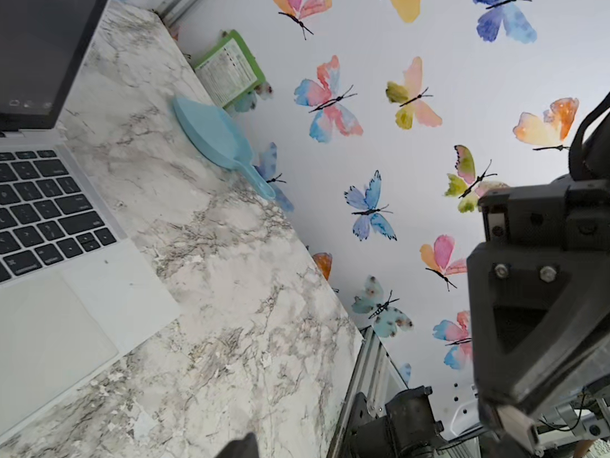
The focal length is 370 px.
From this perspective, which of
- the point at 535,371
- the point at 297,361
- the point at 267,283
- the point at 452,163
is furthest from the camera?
the point at 452,163

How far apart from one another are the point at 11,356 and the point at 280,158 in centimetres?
59.9

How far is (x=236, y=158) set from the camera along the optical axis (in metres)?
0.68

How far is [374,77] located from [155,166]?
42.9cm

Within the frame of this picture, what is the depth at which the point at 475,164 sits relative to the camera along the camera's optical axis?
27.36 inches

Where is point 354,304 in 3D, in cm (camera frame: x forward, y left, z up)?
(85.6, -12.3, -16.7)

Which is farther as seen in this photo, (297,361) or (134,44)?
(134,44)

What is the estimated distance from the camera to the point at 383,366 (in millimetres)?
803

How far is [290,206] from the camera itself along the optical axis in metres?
0.85

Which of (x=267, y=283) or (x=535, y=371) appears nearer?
(x=535, y=371)

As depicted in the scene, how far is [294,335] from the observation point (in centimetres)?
60.3

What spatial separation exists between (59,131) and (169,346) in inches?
9.63

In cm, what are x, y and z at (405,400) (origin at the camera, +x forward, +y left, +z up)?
(49.9, -14.4, -22.7)

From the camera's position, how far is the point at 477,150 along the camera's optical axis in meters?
0.69

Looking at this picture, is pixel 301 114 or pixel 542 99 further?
pixel 301 114

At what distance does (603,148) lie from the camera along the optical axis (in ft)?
0.61

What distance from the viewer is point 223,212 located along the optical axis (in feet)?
2.03

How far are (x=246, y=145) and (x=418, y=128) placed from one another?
1.089 feet

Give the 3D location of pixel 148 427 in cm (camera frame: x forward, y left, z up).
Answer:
(35.5, 13.6, -16.7)

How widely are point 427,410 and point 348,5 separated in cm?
67.3

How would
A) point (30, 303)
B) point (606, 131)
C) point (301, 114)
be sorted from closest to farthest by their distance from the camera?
point (606, 131), point (30, 303), point (301, 114)

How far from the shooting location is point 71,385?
319 millimetres

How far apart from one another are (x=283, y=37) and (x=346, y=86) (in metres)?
0.15
